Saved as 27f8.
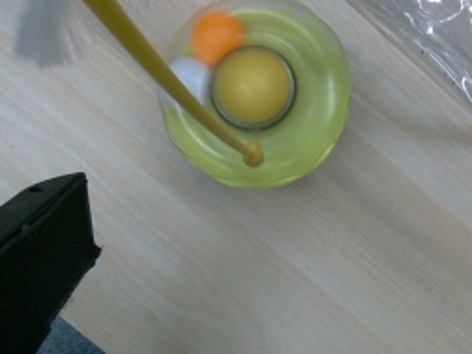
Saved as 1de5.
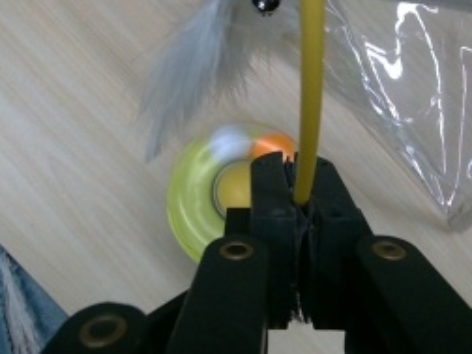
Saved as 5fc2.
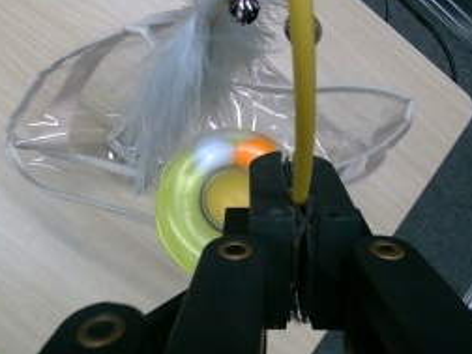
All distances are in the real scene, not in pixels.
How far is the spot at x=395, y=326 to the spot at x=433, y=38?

Estimated: 137.3cm.

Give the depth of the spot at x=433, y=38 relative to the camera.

Its depth is about 121.2cm.

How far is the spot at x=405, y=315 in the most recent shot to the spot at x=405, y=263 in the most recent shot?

1.4cm or so.

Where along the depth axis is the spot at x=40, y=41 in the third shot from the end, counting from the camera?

Approximately 23.3cm.

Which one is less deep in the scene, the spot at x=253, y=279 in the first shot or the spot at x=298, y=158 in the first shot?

The spot at x=298, y=158 in the first shot is nearer.

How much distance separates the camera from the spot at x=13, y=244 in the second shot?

I'd estimate 29.2cm.

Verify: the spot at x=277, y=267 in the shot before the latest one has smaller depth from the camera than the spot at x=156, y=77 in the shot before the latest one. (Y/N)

Y.

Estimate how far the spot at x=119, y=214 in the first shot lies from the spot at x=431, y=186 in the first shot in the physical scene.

The distance is about 17.9cm.

